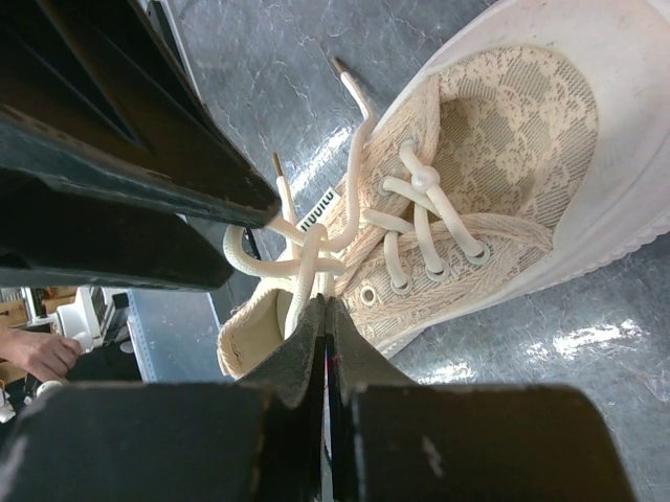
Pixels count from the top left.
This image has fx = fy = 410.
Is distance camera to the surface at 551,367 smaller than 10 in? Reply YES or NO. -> YES
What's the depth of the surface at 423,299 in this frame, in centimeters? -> The camera is 15.4 cm from the surface at 423,299.
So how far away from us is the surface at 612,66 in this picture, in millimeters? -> 99 mm or so.
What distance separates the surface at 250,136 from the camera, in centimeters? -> 33.9 cm or so.
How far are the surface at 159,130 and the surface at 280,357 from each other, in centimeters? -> Roughly 6.1 cm.
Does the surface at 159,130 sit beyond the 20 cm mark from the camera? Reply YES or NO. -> NO
